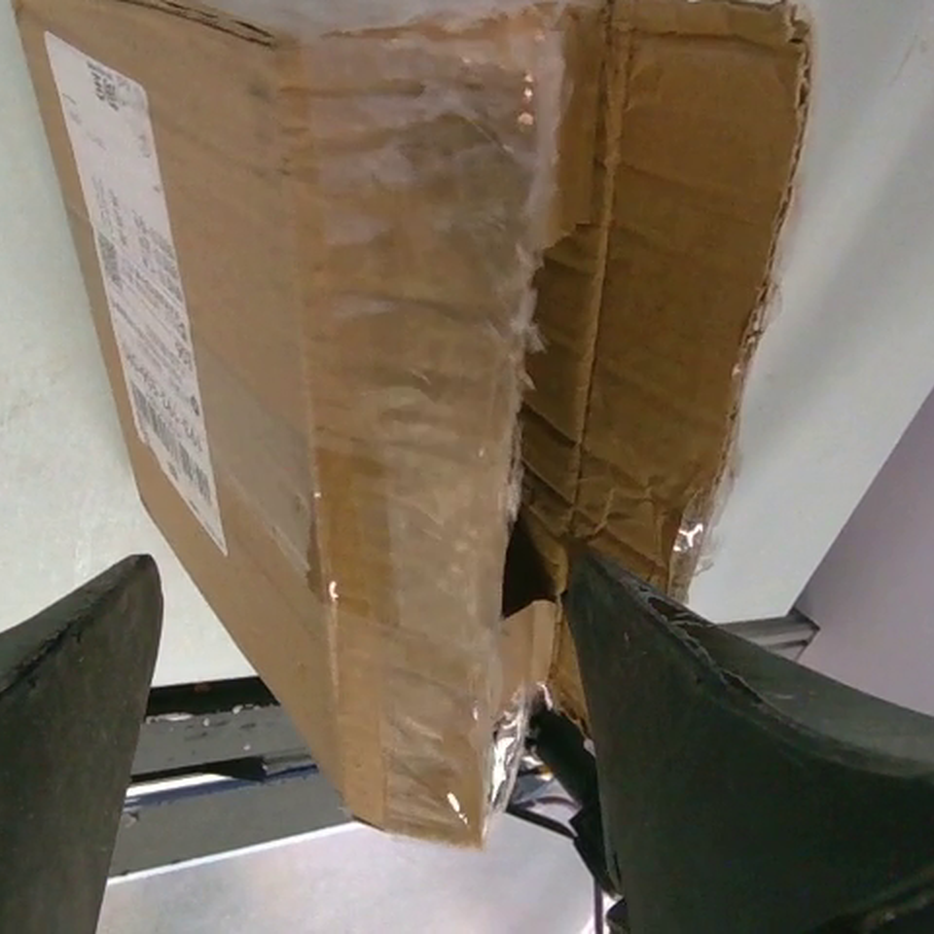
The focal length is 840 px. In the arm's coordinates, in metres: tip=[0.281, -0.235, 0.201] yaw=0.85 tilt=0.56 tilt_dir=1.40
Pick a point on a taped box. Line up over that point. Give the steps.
Taped box: at (341, 164)
Where the gripper would land: (321, 512)
Offset right in the image ~ 0.006 m
Offset up in the image ~ 0.065 m
Image right, in the arm's axes = (cos(yaw), sin(yaw)) = (cos(0.85), sin(0.85)) = (0.660, 0.751)
Image up, in the arm's axes = (-sin(yaw), cos(yaw)) = (-0.751, 0.660)
Move = offset right * image right + offset up * image up = 0.006 * (0.660, 0.751) + 0.065 * (-0.751, 0.660) = (-0.045, 0.047) m
Goal = tip + move = (0.281, -0.235) + (-0.045, 0.047) = (0.236, -0.188) m
Length of the move = sqrt((-0.045)**2 + 0.047**2) = 0.065 m
Lined up before the move (within 0.02 m)? 0.065 >= 0.02, so no
